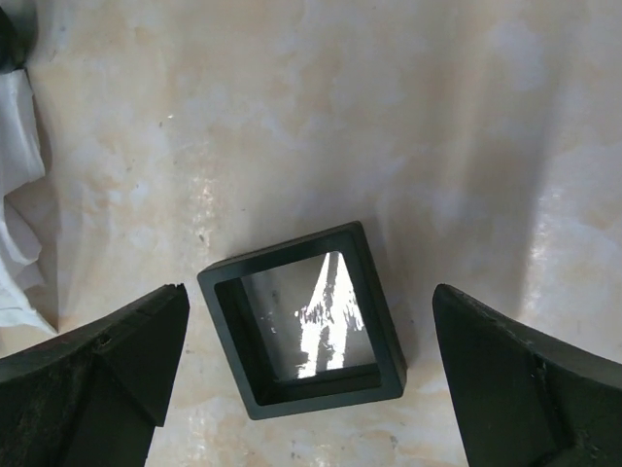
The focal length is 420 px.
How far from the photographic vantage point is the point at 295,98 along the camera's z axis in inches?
6.69

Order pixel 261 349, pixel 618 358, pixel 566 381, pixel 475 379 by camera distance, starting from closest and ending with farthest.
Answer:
pixel 566 381 < pixel 475 379 < pixel 618 358 < pixel 261 349

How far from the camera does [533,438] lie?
0.080m

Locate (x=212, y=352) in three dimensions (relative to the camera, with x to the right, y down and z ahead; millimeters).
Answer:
(-49, 59, 209)

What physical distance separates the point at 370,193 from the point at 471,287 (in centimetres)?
5.4

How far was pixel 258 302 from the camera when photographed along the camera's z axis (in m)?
0.194

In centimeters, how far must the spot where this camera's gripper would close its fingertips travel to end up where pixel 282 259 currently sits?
2.4

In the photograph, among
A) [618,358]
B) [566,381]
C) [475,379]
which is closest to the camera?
[566,381]

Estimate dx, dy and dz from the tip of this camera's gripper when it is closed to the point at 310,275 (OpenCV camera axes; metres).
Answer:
(0.001, -0.003, 0.035)

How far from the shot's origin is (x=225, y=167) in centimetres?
18.6

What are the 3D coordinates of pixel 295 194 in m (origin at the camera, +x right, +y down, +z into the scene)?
(-0.006, -0.017, 0.178)

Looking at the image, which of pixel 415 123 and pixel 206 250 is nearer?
pixel 415 123

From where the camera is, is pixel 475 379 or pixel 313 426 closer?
pixel 475 379

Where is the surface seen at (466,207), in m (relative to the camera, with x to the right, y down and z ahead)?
(0.059, -0.010, 0.158)

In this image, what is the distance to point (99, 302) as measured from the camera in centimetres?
22.5

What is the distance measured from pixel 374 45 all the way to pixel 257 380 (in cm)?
14.7

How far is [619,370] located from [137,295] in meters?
0.202

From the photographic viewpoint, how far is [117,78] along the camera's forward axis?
0.635 ft

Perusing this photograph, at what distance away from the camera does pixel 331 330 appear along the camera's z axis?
0.185 meters

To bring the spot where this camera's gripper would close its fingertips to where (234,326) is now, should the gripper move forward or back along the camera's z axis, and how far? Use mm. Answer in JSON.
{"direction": "forward", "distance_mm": 34}

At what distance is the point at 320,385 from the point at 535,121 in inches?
5.27

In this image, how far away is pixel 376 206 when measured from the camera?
0.554ft

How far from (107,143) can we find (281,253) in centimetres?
10.6

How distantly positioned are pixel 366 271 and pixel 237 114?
0.086 m

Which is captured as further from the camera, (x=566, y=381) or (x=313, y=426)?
(x=313, y=426)

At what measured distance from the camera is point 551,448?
7.4 centimetres

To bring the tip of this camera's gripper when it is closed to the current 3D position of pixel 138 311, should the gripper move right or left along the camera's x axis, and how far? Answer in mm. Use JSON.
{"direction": "left", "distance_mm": 45}
